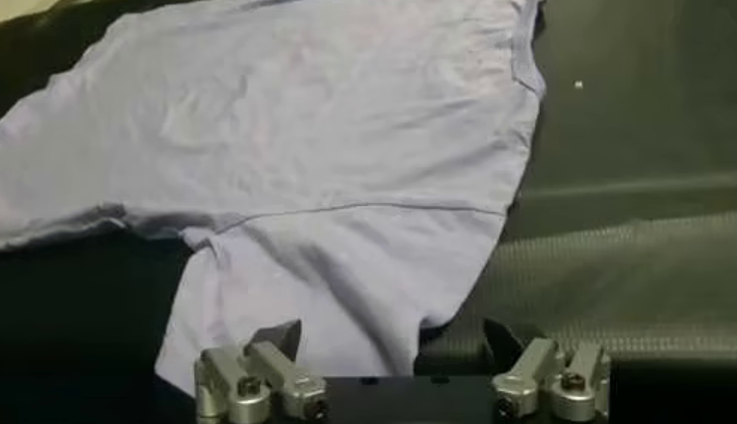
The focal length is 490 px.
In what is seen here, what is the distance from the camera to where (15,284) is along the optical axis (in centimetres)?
36.4

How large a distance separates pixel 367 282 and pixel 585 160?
15.7 cm

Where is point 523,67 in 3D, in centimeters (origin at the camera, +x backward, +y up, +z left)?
(-35.8, 10.5, -11.3)

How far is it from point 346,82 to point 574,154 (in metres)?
0.192

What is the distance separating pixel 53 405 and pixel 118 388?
0.149ft

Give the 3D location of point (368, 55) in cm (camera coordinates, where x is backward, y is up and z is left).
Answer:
(-42.7, 13.5, 0.0)

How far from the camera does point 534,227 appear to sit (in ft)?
0.909

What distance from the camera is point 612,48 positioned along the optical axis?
0.366m

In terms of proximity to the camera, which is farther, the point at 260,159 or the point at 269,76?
the point at 269,76

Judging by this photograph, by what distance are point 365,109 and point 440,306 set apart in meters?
0.184

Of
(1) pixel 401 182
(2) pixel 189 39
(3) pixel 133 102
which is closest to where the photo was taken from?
(1) pixel 401 182

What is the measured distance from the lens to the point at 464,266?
265mm

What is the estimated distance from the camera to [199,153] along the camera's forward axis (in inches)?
15.70

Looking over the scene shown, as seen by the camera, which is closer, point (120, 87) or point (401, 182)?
point (401, 182)

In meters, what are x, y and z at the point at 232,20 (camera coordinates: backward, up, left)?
(-0.555, 0.217, 0.154)

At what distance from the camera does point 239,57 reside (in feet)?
1.602

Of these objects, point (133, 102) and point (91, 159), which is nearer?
point (91, 159)

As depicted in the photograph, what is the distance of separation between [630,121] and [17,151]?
55.3 cm

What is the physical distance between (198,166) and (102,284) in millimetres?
110

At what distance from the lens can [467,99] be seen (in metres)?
0.351

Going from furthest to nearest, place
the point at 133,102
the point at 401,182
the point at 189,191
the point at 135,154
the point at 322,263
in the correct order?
the point at 133,102, the point at 135,154, the point at 189,191, the point at 401,182, the point at 322,263

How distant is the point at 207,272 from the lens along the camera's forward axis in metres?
0.297

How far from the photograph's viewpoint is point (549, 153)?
0.312 metres
